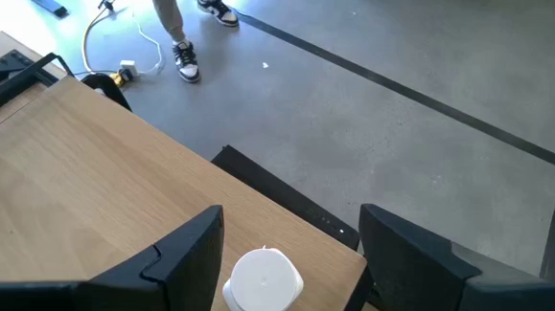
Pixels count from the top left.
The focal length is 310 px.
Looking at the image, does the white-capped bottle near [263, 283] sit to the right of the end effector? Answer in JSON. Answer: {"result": false}
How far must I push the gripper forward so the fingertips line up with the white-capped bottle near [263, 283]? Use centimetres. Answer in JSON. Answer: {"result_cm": 4.9}
